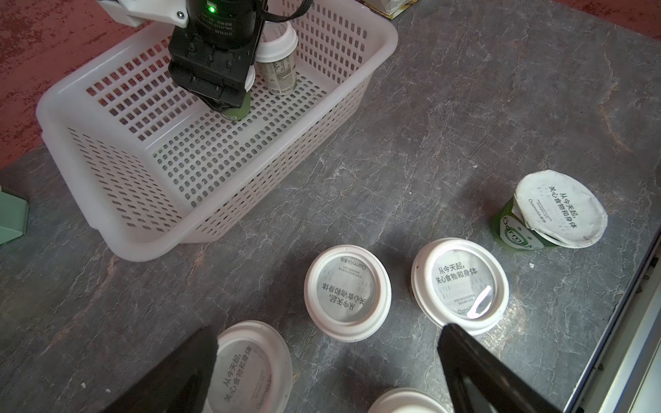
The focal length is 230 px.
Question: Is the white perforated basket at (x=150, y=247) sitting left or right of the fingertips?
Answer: left

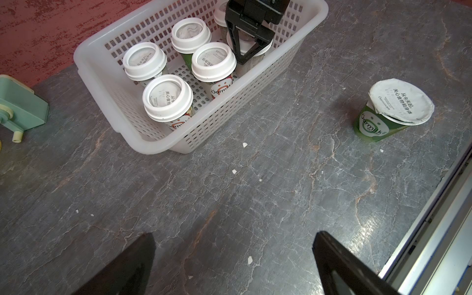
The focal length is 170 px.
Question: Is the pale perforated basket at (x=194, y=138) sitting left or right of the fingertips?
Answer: left

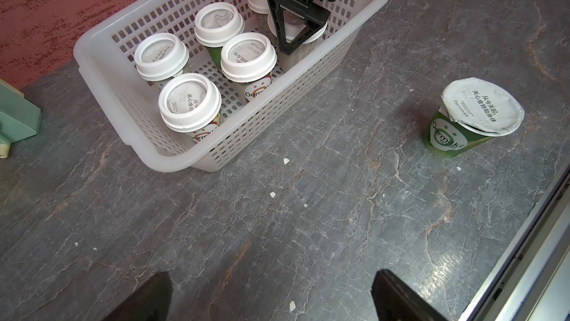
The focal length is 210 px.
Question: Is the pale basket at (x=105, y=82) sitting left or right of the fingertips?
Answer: left

